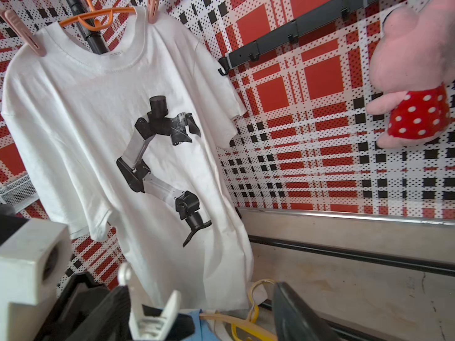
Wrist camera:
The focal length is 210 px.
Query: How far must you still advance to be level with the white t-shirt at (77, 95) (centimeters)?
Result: 31.5 centimeters ahead.
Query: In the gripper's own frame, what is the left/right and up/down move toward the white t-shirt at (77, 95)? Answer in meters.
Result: The gripper should go 0.210 meters left and 0.055 meters up.
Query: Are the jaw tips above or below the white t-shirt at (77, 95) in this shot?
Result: The jaw tips appear below the white t-shirt at (77, 95) in the shot.
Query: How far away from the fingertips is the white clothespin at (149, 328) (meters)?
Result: It measures 0.074 meters.
